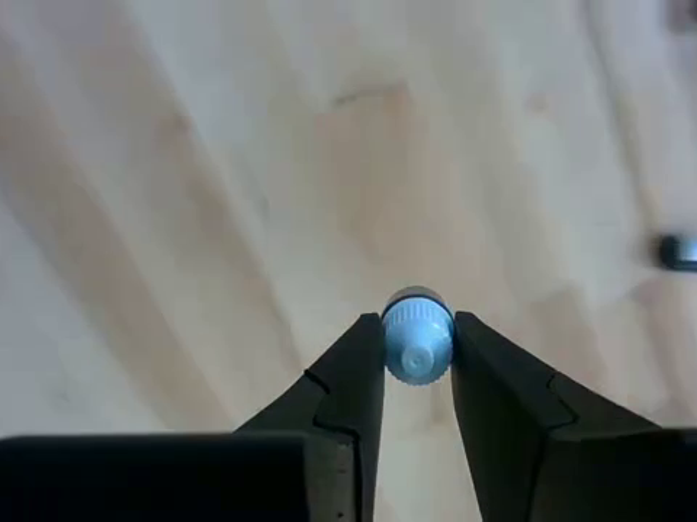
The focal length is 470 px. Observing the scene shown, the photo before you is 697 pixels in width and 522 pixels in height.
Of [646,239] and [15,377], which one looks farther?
[646,239]

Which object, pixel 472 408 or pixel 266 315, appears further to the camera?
pixel 266 315

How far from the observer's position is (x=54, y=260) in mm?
192

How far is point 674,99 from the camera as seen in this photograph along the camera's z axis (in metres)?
0.221

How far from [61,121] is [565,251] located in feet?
0.736

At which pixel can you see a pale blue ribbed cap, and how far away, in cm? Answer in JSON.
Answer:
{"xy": [417, 337], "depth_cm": 9.5}

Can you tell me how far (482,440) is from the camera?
79mm

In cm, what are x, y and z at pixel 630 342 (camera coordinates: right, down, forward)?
(15.2, 4.4, 24.3)

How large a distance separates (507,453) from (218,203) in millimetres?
159

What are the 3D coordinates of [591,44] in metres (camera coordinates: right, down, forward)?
(0.112, -0.100, 0.209)

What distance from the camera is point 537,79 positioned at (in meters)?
0.208

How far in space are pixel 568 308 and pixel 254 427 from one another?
0.693 ft

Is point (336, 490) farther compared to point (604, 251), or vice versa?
point (604, 251)

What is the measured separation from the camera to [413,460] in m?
0.235

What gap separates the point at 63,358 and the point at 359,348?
166 mm

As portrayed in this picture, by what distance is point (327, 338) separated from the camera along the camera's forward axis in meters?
0.215

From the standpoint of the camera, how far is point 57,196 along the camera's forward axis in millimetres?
188

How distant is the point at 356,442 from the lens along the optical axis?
0.209 ft
